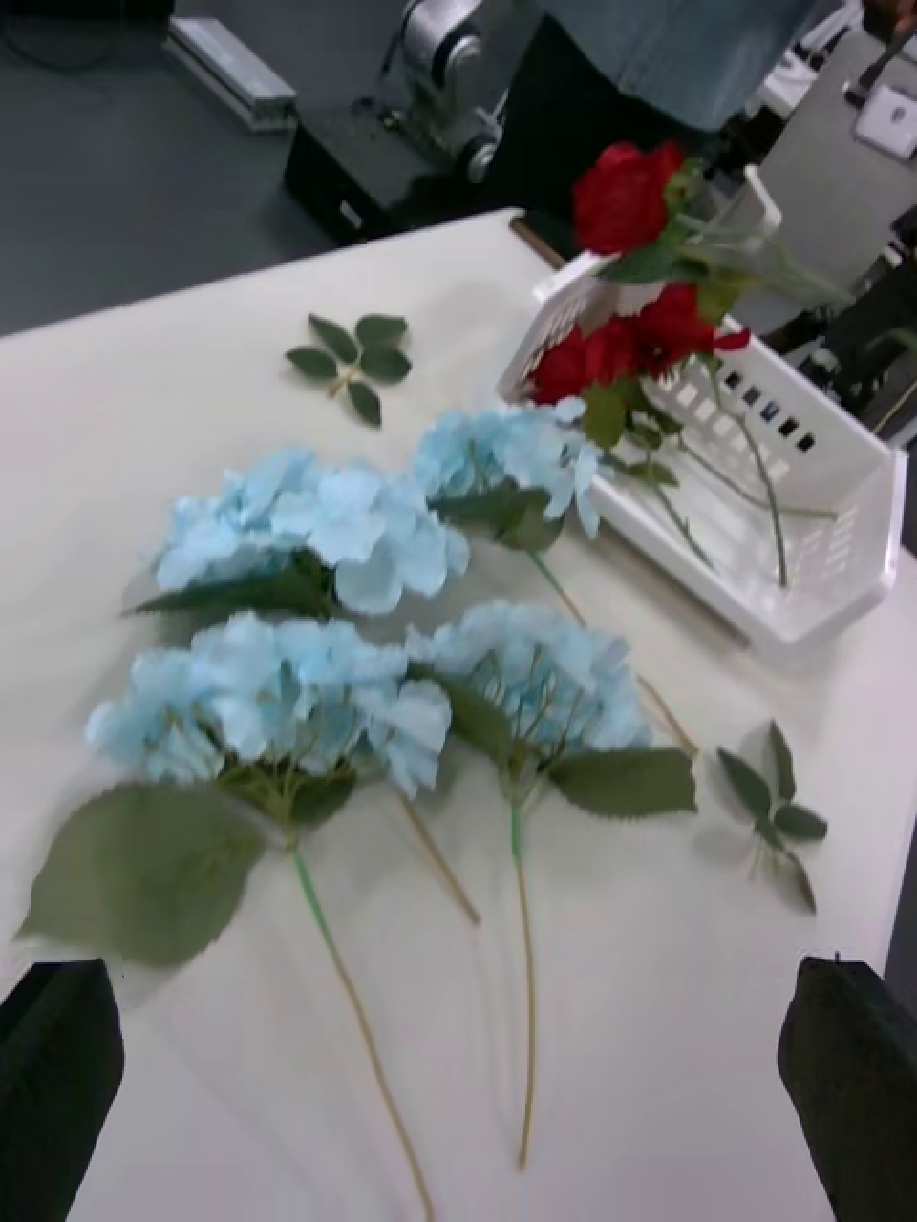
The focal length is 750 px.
(1) A mislabeled point sits on the long thin green-to-tan flower stem located at 300,867 although it was supposed to mark the green leaf located at 161,875. Is the mistake an offset to the left or right?
Solution: Right.
(2) If the green leaf located at 161,875 is pushed straight away from the long thin green-to-tan flower stem located at 300,867, which way does the green leaf located at 161,875 slide in the image, right or left?
Solution: Left.
(3) Nudging the white slotted plastic basket located at 807,447 so it sits further from the image's vertical centre line means moving it which way, left or right?
Solution: Right.
